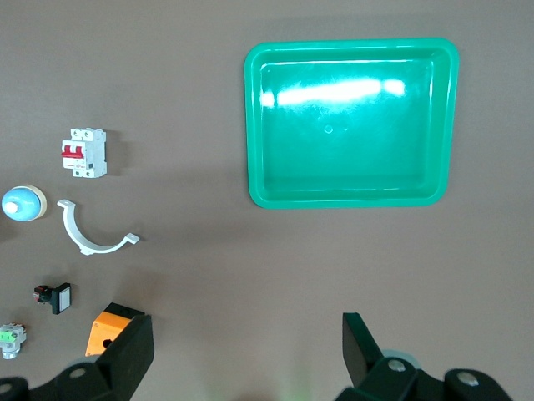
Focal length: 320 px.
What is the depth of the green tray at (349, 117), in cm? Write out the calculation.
True span ≈ 33.1 cm
Edge pixels: (246, 125), (452, 121)
Span in the image = √((452 − 246)² + (125 − 121)²) = 206 px
Distance = focal length × true span / span in the image = 320 × 33.1 / 206 = 51.4 cm
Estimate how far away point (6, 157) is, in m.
0.568
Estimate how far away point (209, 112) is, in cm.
54.4
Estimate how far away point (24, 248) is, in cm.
60.7
